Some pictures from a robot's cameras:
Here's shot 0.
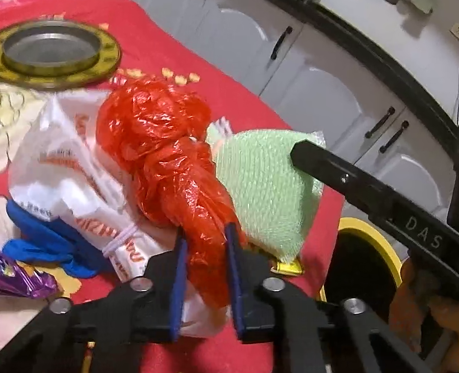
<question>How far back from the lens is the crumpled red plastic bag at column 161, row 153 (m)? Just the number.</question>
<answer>0.117</answer>
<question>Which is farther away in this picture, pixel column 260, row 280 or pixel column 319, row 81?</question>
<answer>pixel column 319, row 81</answer>
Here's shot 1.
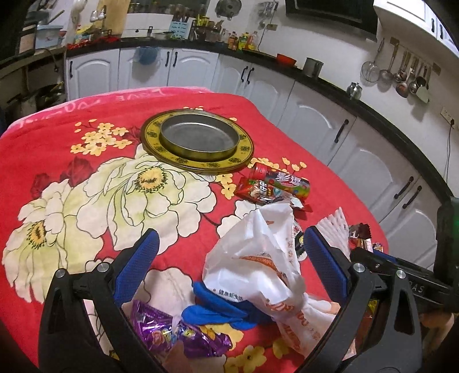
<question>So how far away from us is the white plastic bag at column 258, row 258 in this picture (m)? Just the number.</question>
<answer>0.101</answer>
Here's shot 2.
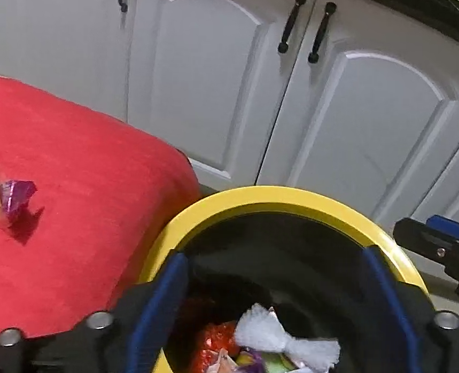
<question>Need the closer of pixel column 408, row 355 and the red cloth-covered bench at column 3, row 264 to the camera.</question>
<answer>pixel column 408, row 355</answer>
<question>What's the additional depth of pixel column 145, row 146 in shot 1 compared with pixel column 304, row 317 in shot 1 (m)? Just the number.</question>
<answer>0.142</answer>
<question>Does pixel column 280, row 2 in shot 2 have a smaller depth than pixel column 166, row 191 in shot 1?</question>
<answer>no</answer>
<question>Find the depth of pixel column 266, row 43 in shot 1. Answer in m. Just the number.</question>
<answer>1.370</answer>
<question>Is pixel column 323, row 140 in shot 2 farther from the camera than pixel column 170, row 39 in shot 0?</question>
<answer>yes</answer>
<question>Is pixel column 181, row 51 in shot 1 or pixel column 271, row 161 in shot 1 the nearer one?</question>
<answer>pixel column 271, row 161 in shot 1</answer>
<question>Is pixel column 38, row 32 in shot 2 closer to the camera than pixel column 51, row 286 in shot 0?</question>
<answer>no</answer>
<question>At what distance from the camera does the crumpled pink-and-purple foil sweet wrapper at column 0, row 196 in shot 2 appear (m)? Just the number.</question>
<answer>0.179</answer>
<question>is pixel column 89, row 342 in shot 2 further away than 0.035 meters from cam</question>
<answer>yes</answer>
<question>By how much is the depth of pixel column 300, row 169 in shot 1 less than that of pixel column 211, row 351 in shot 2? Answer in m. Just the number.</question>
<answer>0.092</answer>
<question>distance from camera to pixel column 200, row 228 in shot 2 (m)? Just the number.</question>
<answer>0.307</answer>
